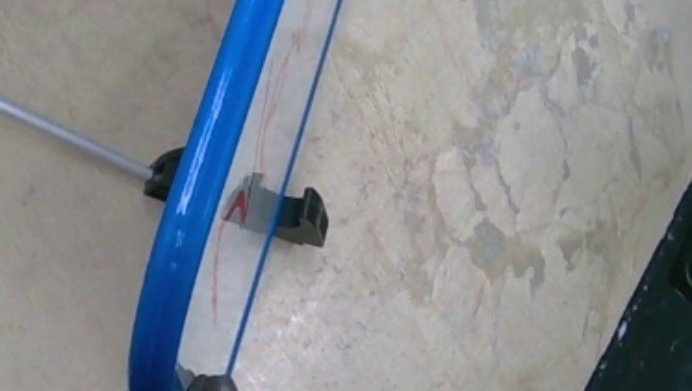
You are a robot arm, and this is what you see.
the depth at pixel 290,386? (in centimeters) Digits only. 31.9
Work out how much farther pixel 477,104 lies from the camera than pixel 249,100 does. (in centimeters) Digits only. 31.3
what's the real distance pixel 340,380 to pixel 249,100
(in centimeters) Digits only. 25.3
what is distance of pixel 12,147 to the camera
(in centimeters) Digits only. 28.0
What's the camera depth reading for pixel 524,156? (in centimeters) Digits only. 41.7
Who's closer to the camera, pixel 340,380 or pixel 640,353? pixel 340,380
